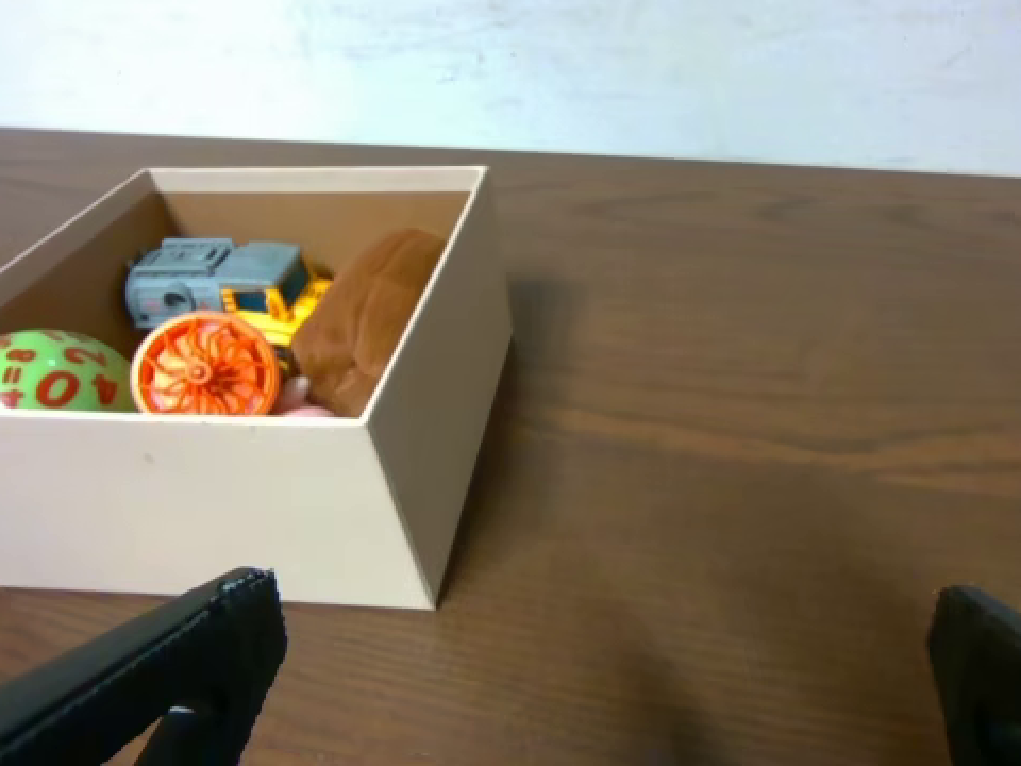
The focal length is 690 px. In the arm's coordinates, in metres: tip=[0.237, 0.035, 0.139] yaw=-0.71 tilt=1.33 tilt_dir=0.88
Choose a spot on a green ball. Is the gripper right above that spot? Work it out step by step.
Green ball: at (37, 369)
Going straight down, the gripper lands: below the image
Error right in the image: about -0.202 m
Error up in the image: about 0.137 m
Image right, in the arm's axes = (cos(yaw), sin(yaw)) = (cos(-0.71), sin(-0.71)) = (0.758, -0.652)
Image up, in the arm's axes = (-sin(yaw), cos(yaw)) = (0.652, 0.758)
Move = error right * image right + error up * image up = -0.202 * (0.758, -0.652) + 0.137 * (0.652, 0.758) = (-0.064, 0.236) m
New position = tip + move = (0.237, 0.035) + (-0.064, 0.236) = (0.173, 0.271) m
Length of the move = sqrt((-0.064)^2 + 0.236^2) = 0.245 m
Lined up (within 0.02 m)? 0.245 >= 0.02, so no
